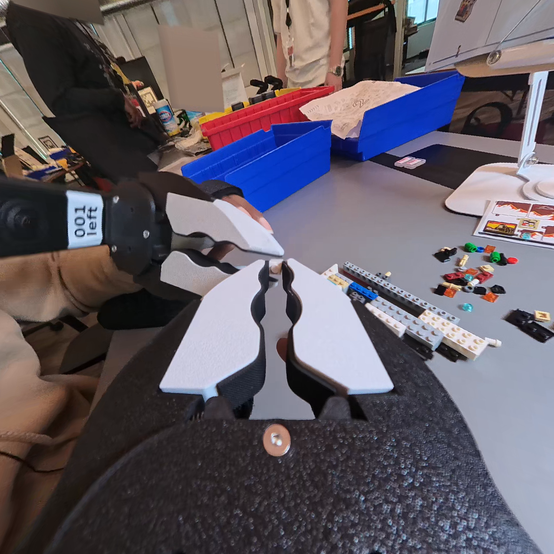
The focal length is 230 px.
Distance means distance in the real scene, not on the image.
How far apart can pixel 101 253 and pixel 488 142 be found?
70.8 centimetres

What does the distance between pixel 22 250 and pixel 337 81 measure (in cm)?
156.7

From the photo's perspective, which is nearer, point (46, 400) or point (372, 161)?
point (46, 400)

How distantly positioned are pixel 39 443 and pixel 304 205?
467mm

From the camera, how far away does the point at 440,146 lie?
0.50 m

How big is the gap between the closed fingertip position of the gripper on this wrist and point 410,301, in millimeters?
160

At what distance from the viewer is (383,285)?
9.87 inches

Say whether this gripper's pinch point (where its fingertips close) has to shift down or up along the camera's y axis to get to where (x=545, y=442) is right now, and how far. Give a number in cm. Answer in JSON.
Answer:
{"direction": "down", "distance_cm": 11.2}

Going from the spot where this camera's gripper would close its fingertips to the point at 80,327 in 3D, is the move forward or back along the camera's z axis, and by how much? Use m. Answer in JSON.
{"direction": "forward", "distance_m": 0.660}

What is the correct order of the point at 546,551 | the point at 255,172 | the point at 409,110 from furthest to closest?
1. the point at 409,110
2. the point at 255,172
3. the point at 546,551

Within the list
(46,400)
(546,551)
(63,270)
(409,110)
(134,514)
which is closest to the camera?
(134,514)

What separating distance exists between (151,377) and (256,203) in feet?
1.42

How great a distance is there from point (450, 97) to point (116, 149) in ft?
3.82

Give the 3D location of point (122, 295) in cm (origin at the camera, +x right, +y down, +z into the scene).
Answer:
(-24.2, 2.8, 36.5)

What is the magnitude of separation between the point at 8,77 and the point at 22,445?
7.46 metres

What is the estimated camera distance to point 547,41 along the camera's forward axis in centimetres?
21.9

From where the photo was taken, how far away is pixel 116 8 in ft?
15.23

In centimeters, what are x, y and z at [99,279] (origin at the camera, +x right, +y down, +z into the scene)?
(-25.0, 0.4, 32.8)

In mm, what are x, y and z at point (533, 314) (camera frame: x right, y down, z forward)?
(220, 32, 199)

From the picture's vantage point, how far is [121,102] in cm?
105.2

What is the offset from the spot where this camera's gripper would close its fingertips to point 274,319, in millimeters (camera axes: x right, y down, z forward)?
(-3, 58, 126)

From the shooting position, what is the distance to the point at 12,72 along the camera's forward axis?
4.31 m

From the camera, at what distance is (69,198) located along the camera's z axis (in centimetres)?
15.6

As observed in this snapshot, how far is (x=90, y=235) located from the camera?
0.586 feet

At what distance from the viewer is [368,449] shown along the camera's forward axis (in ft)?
0.16

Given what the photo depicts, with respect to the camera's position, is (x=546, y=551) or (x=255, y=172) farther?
(x=255, y=172)

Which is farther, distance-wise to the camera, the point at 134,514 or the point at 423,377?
the point at 423,377
